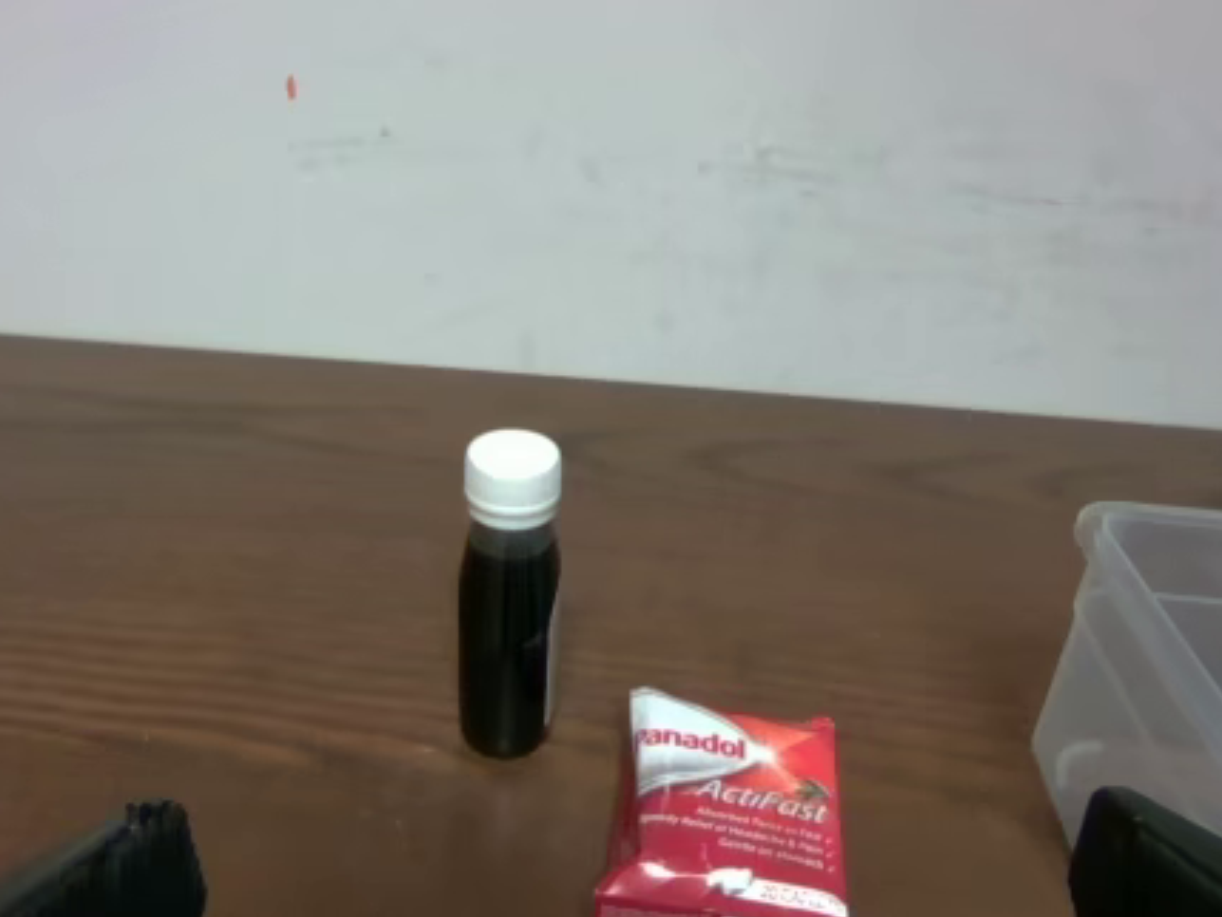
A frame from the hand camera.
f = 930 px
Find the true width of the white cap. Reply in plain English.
Approximately 1.1 in.

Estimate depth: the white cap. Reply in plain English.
About 11.1 in from the camera.

